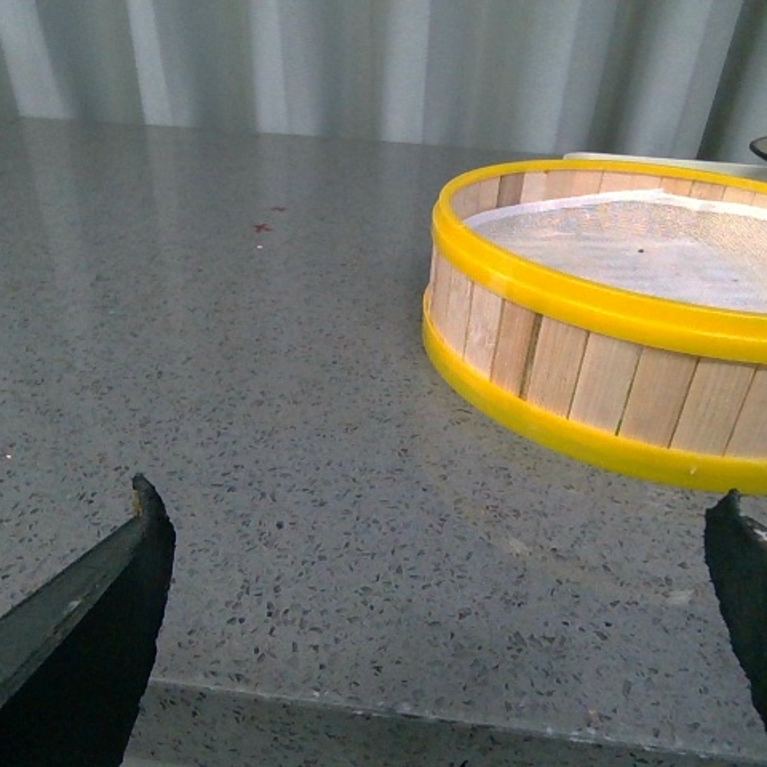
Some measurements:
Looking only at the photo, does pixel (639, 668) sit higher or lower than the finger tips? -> Pixel (639, 668) is lower in the photo.
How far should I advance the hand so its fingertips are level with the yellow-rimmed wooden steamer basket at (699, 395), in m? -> 0.103 m more.
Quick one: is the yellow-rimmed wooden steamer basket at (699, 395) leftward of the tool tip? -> No
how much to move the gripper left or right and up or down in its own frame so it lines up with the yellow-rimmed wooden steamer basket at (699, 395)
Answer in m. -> Go 0.098 m right and 0.036 m down.
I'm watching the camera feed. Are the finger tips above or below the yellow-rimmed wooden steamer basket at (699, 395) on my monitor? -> In the shot, the finger tips are below the yellow-rimmed wooden steamer basket at (699, 395).
